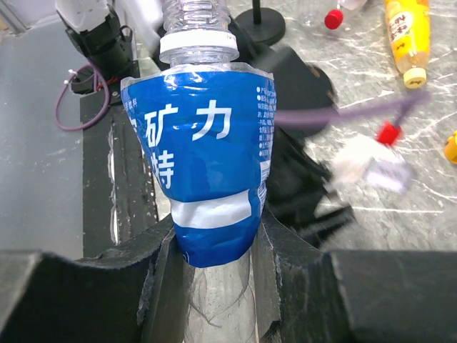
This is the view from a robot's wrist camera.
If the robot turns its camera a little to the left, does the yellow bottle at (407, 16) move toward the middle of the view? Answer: No
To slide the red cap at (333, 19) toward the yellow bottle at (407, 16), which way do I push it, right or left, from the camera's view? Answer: Right
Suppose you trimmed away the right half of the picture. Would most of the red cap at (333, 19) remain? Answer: No
